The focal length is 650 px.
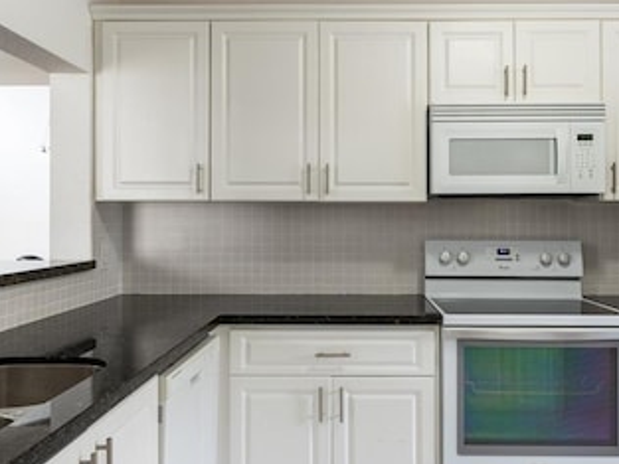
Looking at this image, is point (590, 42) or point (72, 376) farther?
point (590, 42)

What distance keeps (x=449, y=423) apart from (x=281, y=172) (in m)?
1.24

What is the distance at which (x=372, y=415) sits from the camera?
249 cm

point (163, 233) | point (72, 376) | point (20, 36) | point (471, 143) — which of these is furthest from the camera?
point (163, 233)

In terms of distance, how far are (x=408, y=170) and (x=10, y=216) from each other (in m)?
3.39

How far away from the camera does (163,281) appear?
319 centimetres

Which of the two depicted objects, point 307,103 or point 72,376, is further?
point 307,103

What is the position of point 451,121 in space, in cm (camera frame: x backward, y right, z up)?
(-269, 60, 46)

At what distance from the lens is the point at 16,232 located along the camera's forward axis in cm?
497

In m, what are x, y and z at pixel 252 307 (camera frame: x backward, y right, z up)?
(-2.74, -0.24, -0.32)

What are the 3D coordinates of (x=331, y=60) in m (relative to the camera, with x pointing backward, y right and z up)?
(-2.79, 0.10, 0.73)

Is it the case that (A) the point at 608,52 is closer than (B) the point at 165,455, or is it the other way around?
(B) the point at 165,455

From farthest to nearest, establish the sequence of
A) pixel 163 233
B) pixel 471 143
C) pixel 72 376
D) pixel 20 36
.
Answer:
1. pixel 163 233
2. pixel 471 143
3. pixel 20 36
4. pixel 72 376

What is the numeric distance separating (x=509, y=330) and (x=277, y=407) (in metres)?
0.94

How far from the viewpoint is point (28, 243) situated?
204 inches

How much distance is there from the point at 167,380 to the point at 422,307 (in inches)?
48.3

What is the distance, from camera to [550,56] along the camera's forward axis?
2727 mm

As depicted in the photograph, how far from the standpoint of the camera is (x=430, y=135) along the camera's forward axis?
2.73m

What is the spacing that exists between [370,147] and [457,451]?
50.7 inches

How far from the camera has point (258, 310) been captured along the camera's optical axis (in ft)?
8.61

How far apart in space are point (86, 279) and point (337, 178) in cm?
115

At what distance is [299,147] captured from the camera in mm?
2805

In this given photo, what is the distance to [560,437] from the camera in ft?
7.82
